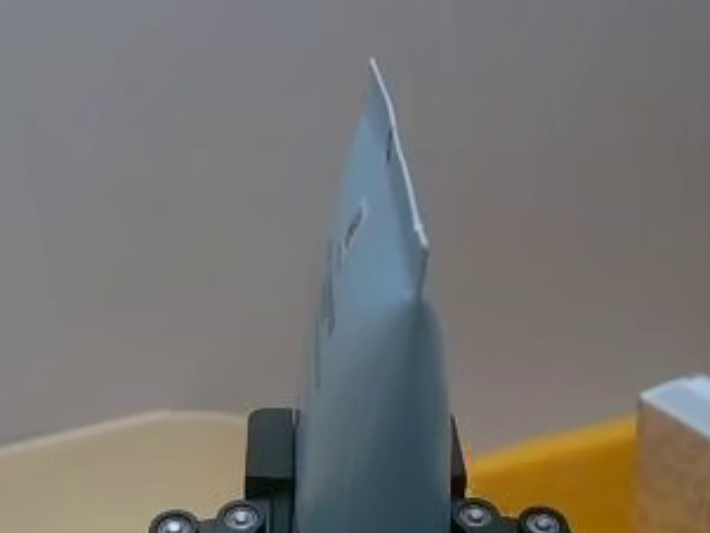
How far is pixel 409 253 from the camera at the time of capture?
0.128 meters

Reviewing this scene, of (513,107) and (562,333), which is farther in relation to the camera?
(562,333)

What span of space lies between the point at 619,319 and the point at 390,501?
41.3 cm

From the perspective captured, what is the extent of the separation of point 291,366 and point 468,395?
0.105 m

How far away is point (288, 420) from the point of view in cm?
17.7

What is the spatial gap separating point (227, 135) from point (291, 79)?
37 mm

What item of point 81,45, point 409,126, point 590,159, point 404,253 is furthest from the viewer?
point 590,159

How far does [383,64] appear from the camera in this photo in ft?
1.355

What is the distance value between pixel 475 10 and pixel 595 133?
97 mm

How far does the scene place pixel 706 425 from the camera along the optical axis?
0.357 metres

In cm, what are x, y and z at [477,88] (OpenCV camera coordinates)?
(5.7, -8.3, 43.7)

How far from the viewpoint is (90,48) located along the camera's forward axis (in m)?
0.357

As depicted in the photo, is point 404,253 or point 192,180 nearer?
point 404,253

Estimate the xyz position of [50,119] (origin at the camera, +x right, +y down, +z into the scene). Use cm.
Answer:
(-11.9, -5.8, 35.9)

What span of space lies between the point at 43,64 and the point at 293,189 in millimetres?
119

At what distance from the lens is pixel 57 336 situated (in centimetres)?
38.7

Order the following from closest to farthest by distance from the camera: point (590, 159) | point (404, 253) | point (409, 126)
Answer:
point (404, 253) → point (409, 126) → point (590, 159)

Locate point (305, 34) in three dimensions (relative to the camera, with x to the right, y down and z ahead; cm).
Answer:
(-2.1, -9.9, 39.3)

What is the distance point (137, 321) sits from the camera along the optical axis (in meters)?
0.401

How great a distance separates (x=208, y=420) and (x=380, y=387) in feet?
0.973

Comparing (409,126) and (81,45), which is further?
(409,126)

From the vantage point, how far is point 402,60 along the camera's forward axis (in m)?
0.416

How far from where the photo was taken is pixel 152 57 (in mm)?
369
